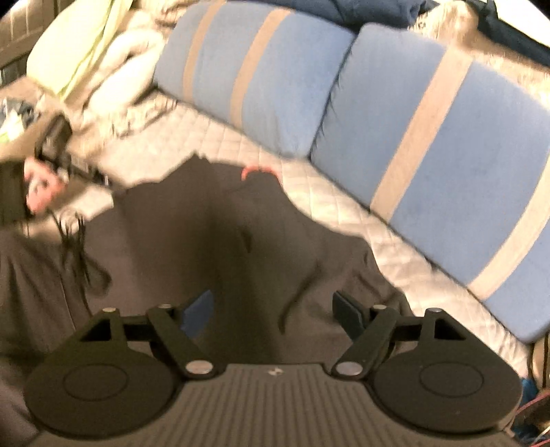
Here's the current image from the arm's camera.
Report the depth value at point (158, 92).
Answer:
72.1 centimetres
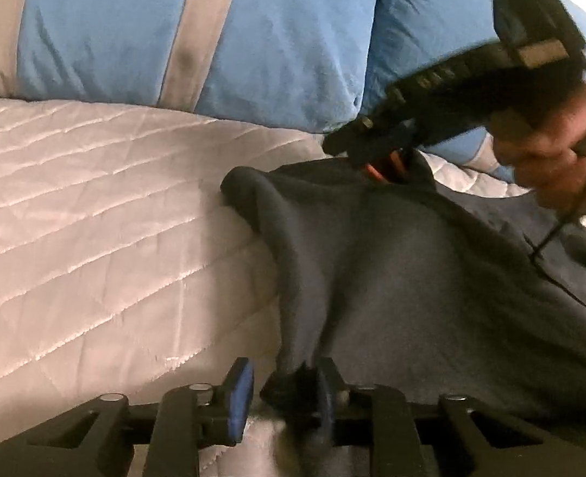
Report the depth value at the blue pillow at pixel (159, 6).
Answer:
30.5 centimetres
